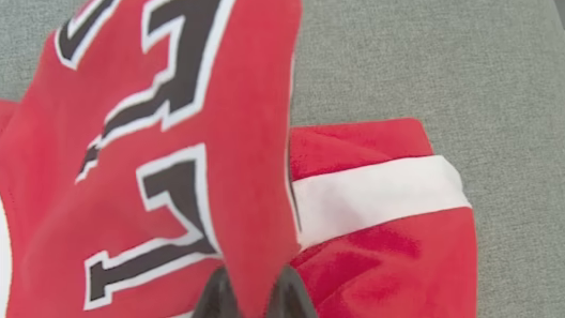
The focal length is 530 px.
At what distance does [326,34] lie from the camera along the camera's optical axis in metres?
0.290

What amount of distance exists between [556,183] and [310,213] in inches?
5.94

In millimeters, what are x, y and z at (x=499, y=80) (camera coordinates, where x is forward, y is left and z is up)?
(298, -118, 42)

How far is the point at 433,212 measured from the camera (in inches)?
8.72

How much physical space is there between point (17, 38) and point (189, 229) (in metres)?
0.221

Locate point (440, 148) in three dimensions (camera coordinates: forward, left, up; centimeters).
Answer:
(27.5, -8.1, 0.5)

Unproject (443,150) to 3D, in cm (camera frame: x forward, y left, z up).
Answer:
(27.5, -8.2, 0.4)

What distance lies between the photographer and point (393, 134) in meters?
0.241

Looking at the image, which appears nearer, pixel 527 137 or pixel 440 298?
pixel 440 298

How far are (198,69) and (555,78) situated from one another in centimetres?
27.5

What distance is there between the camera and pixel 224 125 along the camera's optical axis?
0.296 feet

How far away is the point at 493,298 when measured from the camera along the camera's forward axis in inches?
10.05

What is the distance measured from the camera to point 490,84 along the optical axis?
0.295 meters

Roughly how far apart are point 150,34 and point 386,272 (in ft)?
0.469

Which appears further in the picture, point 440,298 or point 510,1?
point 510,1

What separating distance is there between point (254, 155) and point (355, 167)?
139 millimetres

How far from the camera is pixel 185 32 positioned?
0.316 ft

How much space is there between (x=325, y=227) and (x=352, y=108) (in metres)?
0.082

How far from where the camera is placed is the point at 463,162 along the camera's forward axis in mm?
274

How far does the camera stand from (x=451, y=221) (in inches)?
8.74
